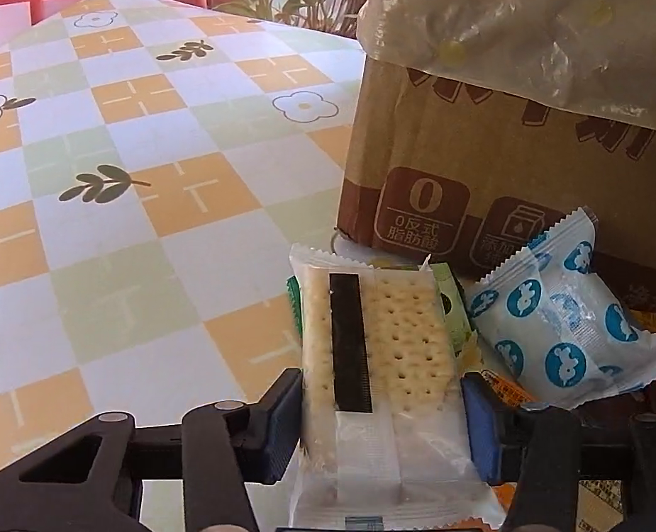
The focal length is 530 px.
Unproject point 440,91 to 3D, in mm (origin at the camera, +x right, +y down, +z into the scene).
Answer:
(40, -63, 182)

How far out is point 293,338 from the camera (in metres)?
0.211

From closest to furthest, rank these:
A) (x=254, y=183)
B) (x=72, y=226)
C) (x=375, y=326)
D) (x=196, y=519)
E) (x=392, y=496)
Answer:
(x=196, y=519), (x=392, y=496), (x=375, y=326), (x=72, y=226), (x=254, y=183)

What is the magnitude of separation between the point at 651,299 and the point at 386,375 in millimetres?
161

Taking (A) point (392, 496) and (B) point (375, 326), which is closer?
(A) point (392, 496)

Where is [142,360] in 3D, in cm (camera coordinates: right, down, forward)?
(-7.2, 3.6, 19.5)

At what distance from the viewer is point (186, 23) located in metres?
0.421

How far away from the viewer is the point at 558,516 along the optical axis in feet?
0.204

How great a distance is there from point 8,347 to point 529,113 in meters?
0.223

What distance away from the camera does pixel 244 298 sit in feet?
0.730

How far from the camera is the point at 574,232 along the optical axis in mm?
196

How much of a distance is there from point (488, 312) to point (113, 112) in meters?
0.254

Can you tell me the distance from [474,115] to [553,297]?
7.5 centimetres

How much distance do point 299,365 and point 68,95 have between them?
0.257m

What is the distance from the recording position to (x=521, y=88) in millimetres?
167

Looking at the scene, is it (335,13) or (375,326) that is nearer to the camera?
(375,326)

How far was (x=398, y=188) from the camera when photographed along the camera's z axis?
217 mm

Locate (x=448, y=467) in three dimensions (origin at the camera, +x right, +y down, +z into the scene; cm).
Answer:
(2.8, 4.8, 11.8)

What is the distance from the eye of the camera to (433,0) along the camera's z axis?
15.9 centimetres

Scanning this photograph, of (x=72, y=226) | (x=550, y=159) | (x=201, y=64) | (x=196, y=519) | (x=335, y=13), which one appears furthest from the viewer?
(x=335, y=13)

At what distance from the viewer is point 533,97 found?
0.547ft

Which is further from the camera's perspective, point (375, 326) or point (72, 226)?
point (72, 226)

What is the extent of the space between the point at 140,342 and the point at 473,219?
146mm
